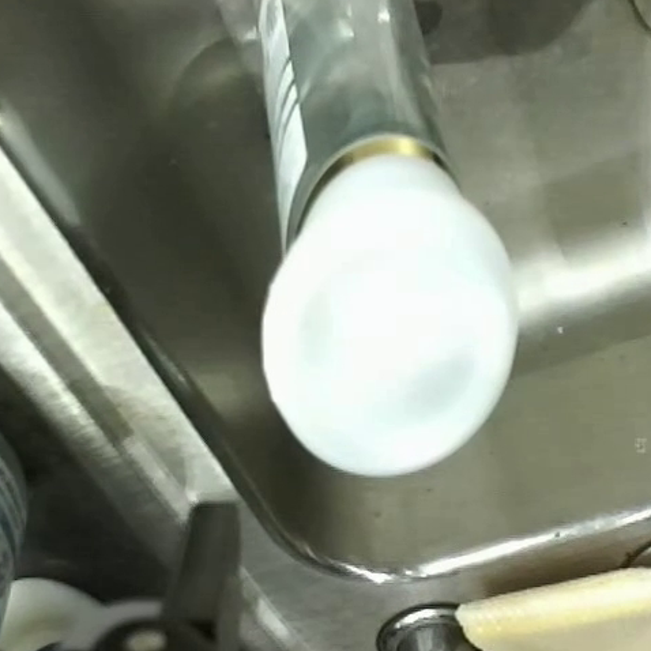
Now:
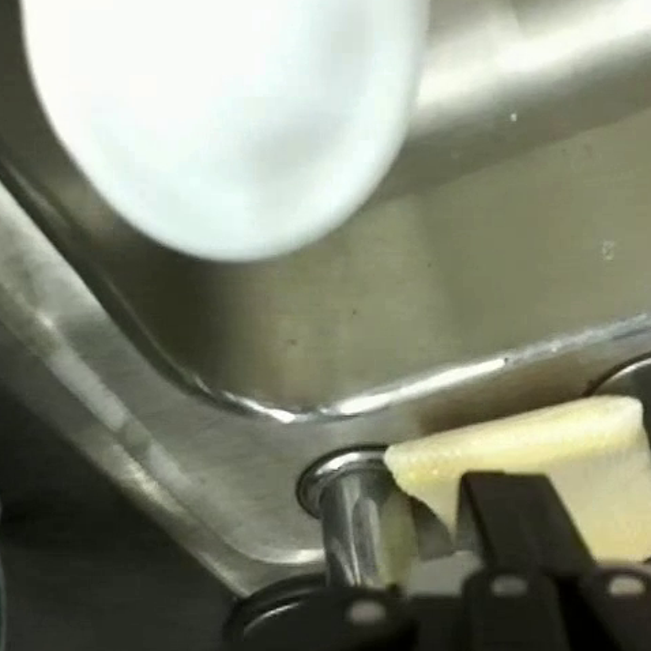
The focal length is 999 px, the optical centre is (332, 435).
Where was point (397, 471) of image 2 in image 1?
[466, 626]
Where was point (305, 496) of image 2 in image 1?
[385, 646]
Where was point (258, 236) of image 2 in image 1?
[398, 461]
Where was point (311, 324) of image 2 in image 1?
[393, 499]
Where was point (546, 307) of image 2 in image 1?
[591, 490]
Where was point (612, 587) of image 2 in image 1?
on the gripper
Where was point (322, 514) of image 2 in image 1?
out of view
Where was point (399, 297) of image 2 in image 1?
[467, 478]
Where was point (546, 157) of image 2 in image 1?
[588, 365]
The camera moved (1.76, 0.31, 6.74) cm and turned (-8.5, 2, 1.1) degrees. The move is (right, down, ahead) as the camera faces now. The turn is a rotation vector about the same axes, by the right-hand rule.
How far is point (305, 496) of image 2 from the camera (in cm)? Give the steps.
Match in image 1: (385, 646)
Lens distortion: small
Corrected for the turn = (385, 646) rotated by (8.5, -2, -1.1) degrees = (352, 494)
Shift in x = 352 - 305 = 47 px
Pixels from centre = 352 - 332 = 20 px
Depth = (focal length * move right - pixels from centre * move ahead) / shift = (999 * 1.76 - 20 * 6.74) / 47 = (1758.24 - 134.8) / 47 = 1623.44 / 47 = 34.5 cm
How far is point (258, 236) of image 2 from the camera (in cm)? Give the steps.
Match in image 1: (398, 461)
Lens distortion: small
Corrected for the turn = (398, 461) rotated by (8.5, -2, -1.1) degrees = (362, 311)
Shift in x = 362 - 258 = 104 px
Pixels from centre = 362 - 332 = 30 px
Depth = (focal length * move right - pixels from centre * move ahead) / shift = (999 * 1.76 - 30 * 6.74) / 104 = (1758.24 - 202.2) / 104 = 1556.04 / 104 = 15.0 cm
